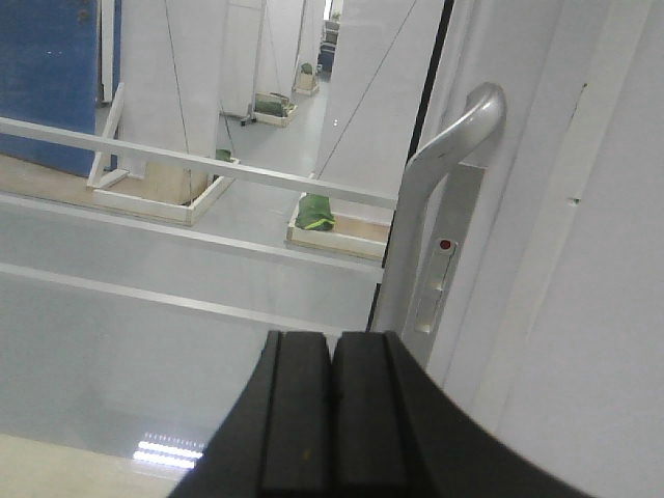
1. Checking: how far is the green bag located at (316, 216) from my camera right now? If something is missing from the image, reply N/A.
43.1 cm.
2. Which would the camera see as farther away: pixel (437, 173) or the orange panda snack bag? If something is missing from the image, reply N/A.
N/A
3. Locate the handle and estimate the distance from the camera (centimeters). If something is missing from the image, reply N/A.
(447, 166), 35.0 cm
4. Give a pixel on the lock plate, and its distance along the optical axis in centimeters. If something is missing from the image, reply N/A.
(441, 281), 42.6 cm
